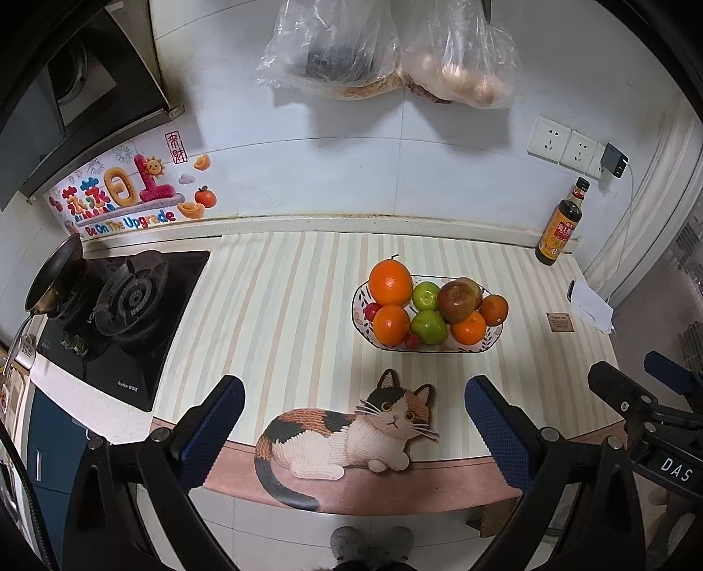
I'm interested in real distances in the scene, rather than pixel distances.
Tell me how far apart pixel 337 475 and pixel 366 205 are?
1.719 feet

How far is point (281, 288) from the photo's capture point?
20.76 inches

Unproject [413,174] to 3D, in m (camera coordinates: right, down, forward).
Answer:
(0.122, -0.251, 0.497)

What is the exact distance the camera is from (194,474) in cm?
6.3

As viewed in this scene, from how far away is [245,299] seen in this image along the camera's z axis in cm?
51.3

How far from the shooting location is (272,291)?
52.4 centimetres

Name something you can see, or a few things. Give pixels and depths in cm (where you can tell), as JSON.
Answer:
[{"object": "pan", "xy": [55, 281]}, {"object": "red-brown apple", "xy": [459, 301], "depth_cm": 38.4}, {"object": "gas stove", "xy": [128, 299], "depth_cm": 49.1}, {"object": "cat-shaped mat", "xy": [351, 432], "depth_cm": 36.9}, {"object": "white patterned fruit bowl", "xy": [491, 343], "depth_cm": 41.8}]

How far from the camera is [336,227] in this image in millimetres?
610

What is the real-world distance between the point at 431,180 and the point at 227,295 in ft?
1.601

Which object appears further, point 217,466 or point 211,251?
point 211,251

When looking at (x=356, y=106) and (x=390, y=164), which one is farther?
(x=390, y=164)

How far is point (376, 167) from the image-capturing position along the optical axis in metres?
0.491

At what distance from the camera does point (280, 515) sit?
833 mm

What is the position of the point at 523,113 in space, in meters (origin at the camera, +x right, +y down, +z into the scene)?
(0.317, -0.345, 0.339)

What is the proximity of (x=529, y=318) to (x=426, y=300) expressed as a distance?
251 millimetres

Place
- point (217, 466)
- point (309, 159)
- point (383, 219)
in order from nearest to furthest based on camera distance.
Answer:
point (217, 466)
point (309, 159)
point (383, 219)

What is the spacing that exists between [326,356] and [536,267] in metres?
0.543

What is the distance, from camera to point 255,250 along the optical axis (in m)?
0.594
